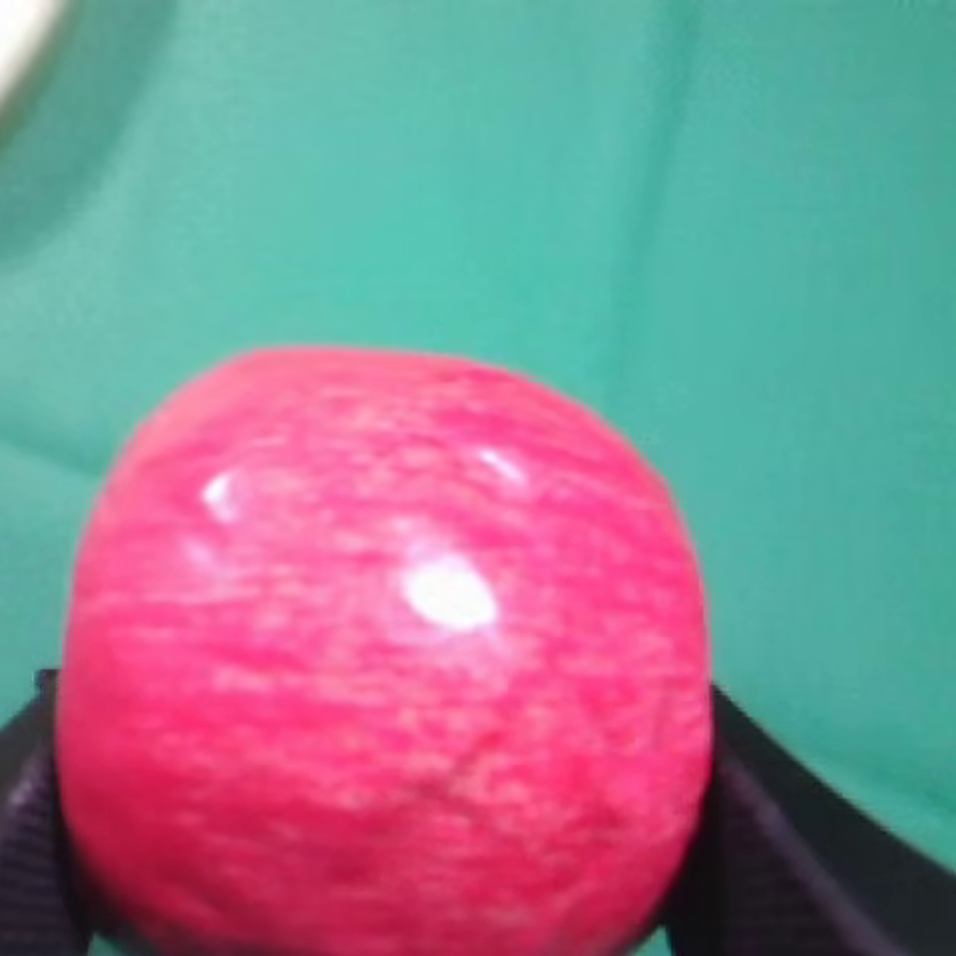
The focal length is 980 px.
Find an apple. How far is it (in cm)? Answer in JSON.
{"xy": [383, 686], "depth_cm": 7.6}
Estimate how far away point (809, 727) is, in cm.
22.4
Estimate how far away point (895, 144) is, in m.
0.241
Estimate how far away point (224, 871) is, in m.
0.077
